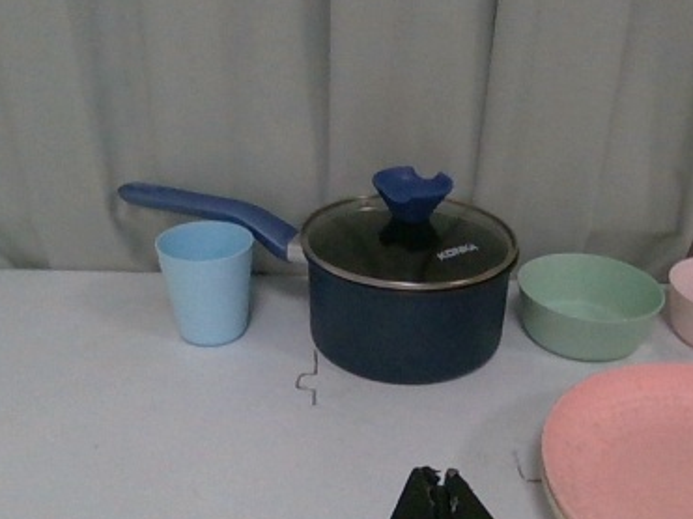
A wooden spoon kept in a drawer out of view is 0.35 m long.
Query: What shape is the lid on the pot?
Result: Round
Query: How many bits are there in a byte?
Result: Eight bits
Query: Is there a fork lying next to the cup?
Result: No, there isn't.
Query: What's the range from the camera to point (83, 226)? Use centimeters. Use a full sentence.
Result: Looking through the camera, point (83, 226) is about 68.1 cm away.
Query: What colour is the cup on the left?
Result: The cup on the left is light blue.
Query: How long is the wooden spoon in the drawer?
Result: The wooden spoon is 0.35 m long.
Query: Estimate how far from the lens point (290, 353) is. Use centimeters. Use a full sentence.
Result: The estimated depth of point (290, 353) from the camera is 60.2 cm.
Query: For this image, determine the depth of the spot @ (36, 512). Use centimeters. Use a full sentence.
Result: Looking through the camera, the spot @ (36, 512) is about 44.2 cm away.
